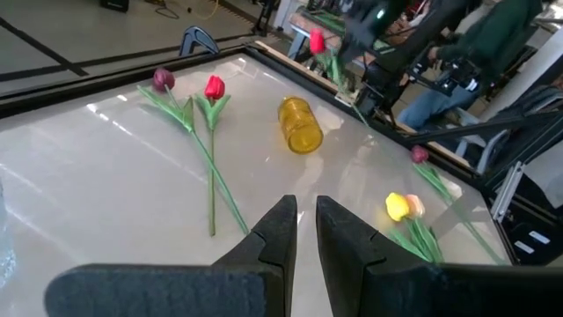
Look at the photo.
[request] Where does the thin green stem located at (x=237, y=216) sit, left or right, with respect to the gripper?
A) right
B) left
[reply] B) left
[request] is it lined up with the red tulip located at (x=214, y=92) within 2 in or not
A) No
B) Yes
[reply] A) No
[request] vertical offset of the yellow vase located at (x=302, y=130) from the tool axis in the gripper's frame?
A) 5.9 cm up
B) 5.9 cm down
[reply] B) 5.9 cm down
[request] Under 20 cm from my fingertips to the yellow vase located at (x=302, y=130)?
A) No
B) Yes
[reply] A) No
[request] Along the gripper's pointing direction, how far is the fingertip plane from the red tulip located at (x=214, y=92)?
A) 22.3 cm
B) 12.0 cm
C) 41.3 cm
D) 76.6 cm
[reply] C) 41.3 cm
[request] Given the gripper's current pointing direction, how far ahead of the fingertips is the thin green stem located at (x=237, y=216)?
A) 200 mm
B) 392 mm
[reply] A) 200 mm
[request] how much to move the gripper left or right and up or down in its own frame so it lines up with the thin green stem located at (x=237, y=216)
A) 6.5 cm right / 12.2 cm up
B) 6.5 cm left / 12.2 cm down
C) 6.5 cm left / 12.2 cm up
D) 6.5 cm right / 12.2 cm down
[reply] B) 6.5 cm left / 12.2 cm down
